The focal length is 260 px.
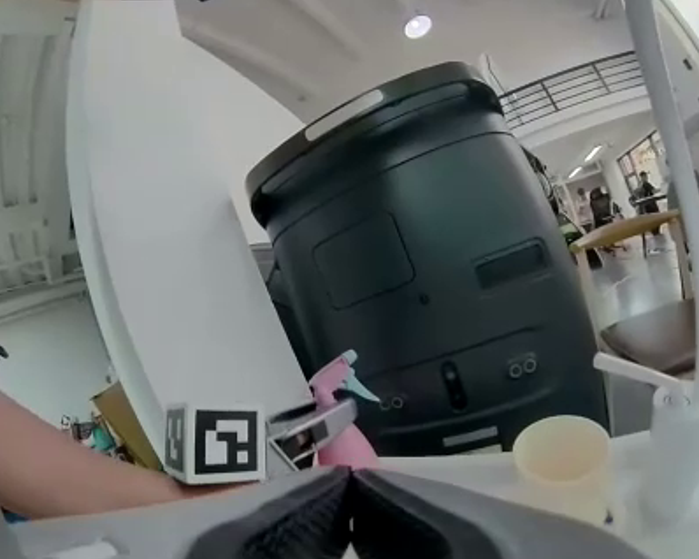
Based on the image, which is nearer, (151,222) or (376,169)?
(151,222)

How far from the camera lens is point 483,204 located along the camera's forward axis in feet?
1.305

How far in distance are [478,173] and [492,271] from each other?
0.518 feet

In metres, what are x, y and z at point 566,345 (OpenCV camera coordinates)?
(0.349, 0.089, 0.348)

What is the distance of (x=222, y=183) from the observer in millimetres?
478

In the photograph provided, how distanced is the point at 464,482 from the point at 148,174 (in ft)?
1.982

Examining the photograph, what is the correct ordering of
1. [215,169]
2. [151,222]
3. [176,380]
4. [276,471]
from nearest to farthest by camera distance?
1. [276,471]
2. [176,380]
3. [151,222]
4. [215,169]

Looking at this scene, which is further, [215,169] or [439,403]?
[215,169]

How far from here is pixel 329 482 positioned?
0.075 m

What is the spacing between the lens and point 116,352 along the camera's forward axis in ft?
0.862

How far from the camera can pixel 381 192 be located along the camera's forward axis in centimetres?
44.3

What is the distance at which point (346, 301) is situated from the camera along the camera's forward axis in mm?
468

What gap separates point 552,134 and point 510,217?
204.36 inches

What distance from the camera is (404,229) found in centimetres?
43.1

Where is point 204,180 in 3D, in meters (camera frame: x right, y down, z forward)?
(-0.255, -0.187, 0.445)

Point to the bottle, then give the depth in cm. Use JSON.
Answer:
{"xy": [348, 449], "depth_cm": 25.8}

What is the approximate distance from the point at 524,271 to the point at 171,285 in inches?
20.35

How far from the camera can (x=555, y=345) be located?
353 mm
